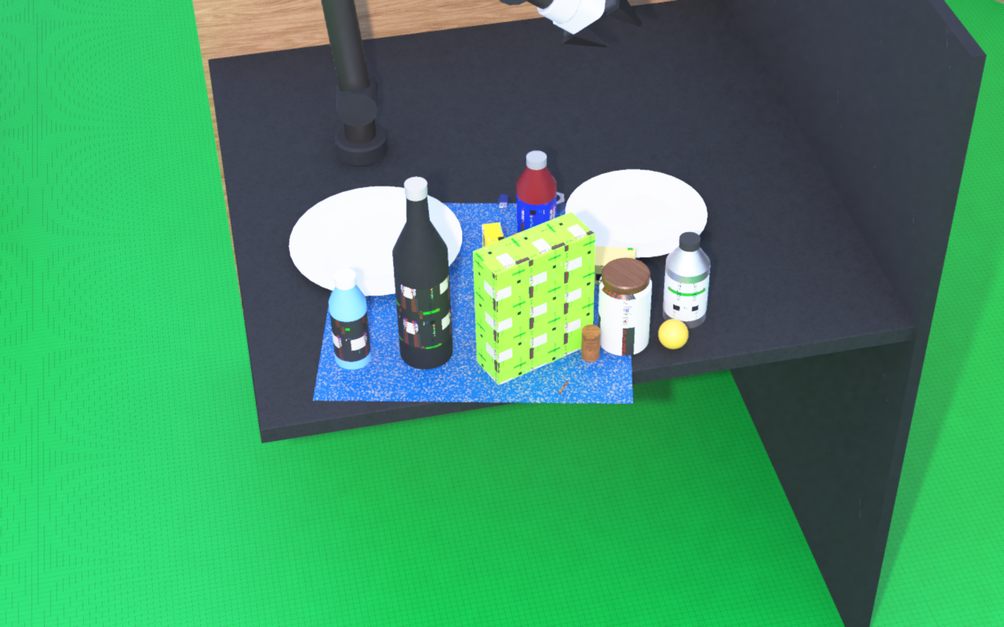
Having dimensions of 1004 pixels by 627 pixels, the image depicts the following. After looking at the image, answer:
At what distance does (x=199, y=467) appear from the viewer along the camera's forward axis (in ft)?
10.734

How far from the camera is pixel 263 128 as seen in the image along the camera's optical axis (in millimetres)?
2832

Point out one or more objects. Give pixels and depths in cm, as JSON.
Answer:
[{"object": "bottle", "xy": [536, 193], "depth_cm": 248.9}]

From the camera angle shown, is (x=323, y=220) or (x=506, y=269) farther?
(x=323, y=220)

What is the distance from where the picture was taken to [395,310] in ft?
8.130

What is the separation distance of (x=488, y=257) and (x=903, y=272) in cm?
63.3

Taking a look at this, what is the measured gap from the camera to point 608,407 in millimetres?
3376

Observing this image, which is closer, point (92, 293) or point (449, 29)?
point (449, 29)

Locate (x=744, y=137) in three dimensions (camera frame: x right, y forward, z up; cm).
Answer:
(40.2, 278.7, 29.2)

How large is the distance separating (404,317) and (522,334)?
6.53 inches

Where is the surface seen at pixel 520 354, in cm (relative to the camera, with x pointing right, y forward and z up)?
(2.6, 234.3, -5.7)

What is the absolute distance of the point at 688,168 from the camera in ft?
8.943

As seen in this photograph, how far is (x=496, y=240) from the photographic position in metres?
2.482

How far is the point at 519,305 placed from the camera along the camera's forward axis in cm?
228.2

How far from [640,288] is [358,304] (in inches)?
15.28

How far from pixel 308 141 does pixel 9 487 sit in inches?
38.82

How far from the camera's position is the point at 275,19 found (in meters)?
2.968

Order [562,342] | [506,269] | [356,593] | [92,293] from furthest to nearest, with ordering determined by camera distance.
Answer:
[92,293], [356,593], [562,342], [506,269]
